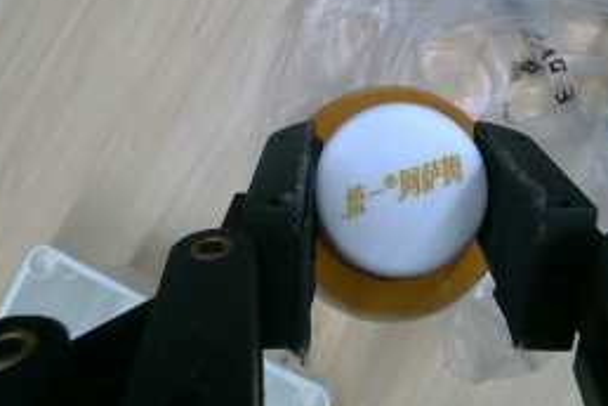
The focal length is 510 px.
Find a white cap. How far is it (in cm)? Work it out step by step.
Pixel: (401, 173)
Edge pixels: (401, 105), (401, 277)
Span in pixels = 277 - 105 = 172 px
True span: about 3.0 cm
Distance = focal length * true span / span in pixels = 510 * 3.0 / 172 = 8.9 cm
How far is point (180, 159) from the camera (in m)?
0.379
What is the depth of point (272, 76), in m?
0.384
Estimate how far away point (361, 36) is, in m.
0.347
